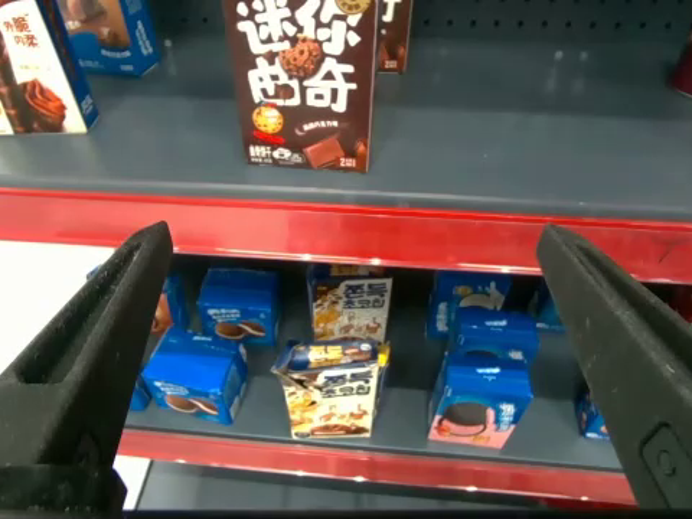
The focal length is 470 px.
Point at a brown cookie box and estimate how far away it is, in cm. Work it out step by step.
Pixel: (299, 84)
Edges: (237, 86), (372, 86)
Apparent size = 372 − 237 = 135 px
Real size ≈ 8.7 cm
Depth = focal length × real size ÷ apparent size = 470 × 8.7 ÷ 135 = 30.3 cm
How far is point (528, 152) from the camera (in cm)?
34.9
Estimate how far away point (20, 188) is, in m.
0.337
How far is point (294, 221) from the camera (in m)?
0.321
